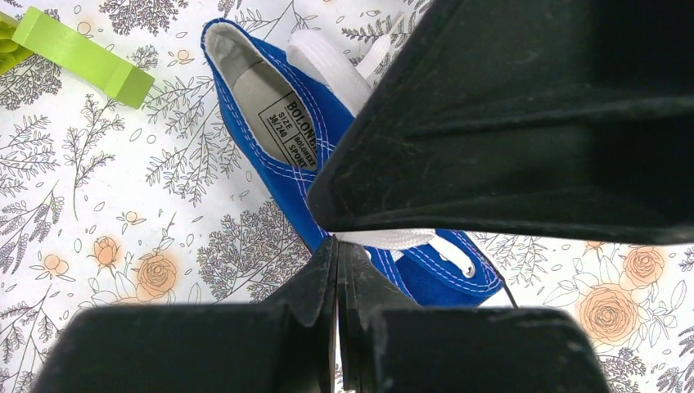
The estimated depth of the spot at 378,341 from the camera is 3.2 centimeters.
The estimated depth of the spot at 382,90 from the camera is 7.2 centimeters.
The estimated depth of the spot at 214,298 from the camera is 24.1 centimeters.
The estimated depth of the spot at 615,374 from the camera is 23.8 centimeters.
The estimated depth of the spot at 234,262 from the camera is 24.1 centimeters.
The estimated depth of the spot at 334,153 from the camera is 8.3 centimeters.
